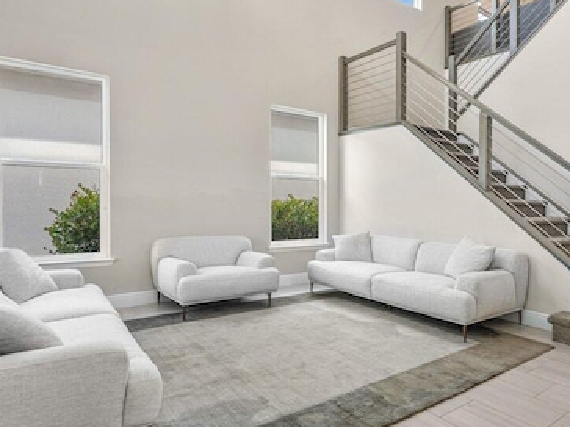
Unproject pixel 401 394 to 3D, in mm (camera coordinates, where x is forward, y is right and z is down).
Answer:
(2557, 713, 1091)

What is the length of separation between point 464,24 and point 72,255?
7484 millimetres

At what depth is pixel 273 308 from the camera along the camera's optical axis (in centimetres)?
474

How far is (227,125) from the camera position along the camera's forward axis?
5.50 metres

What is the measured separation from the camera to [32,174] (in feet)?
15.4

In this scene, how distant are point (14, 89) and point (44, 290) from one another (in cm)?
209

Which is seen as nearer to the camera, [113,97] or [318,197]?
[113,97]

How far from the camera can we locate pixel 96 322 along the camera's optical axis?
280 centimetres

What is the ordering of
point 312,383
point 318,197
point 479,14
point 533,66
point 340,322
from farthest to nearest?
1. point 479,14
2. point 318,197
3. point 533,66
4. point 340,322
5. point 312,383

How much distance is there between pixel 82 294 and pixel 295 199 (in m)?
3.24

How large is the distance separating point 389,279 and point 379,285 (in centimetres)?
14

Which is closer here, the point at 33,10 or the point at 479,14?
the point at 33,10

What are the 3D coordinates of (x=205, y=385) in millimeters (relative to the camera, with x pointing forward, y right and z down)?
(2864, -468, 1077)

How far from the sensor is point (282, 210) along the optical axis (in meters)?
6.11

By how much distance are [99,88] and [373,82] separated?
3.82 metres

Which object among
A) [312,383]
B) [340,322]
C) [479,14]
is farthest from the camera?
[479,14]

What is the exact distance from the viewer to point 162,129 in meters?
5.11

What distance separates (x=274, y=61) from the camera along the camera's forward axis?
581 cm

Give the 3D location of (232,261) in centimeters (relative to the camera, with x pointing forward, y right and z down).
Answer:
(527, -57, 56)

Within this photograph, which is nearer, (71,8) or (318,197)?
(71,8)

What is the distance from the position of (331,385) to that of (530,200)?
3564 millimetres

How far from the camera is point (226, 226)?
555cm

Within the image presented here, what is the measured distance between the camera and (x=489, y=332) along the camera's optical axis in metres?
3.65
